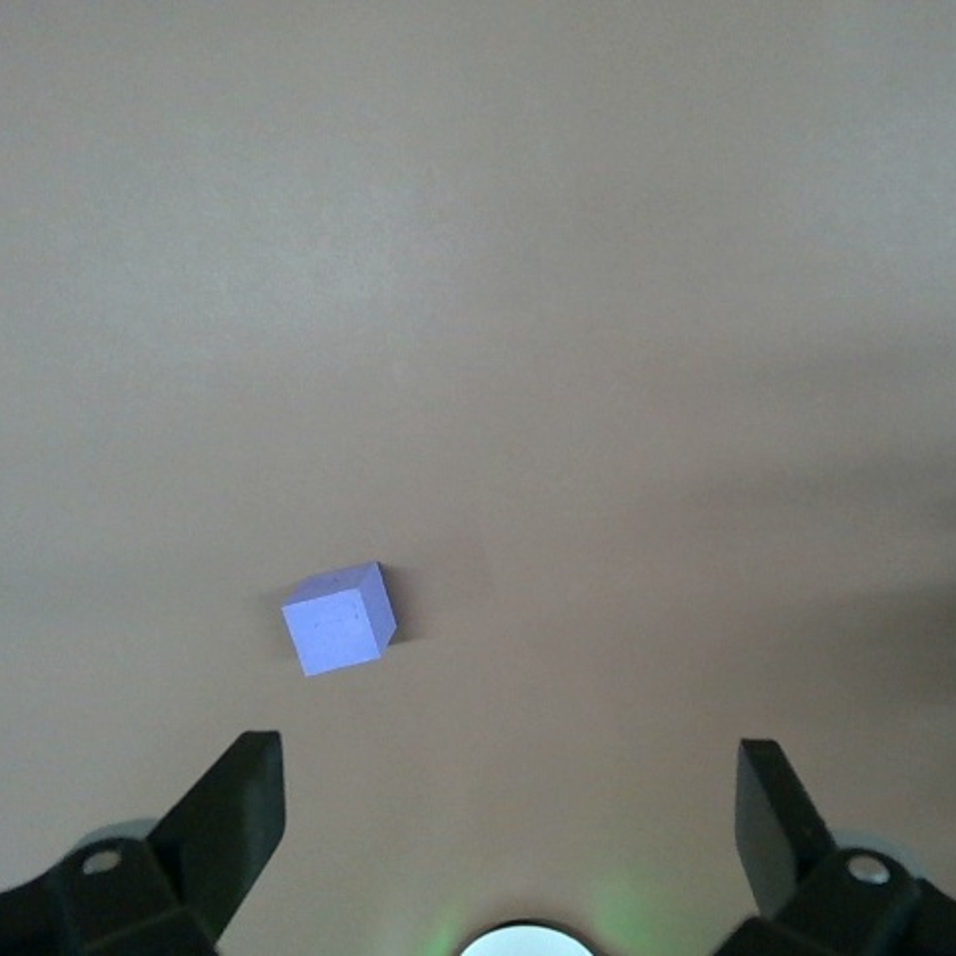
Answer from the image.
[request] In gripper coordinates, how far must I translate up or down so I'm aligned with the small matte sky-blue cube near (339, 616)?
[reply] Down by 2.8 in.
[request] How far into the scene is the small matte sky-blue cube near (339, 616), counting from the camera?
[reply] 22.7 in.
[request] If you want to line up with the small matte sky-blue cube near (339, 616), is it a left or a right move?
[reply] Left.
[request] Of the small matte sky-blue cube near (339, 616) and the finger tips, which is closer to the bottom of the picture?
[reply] The finger tips.
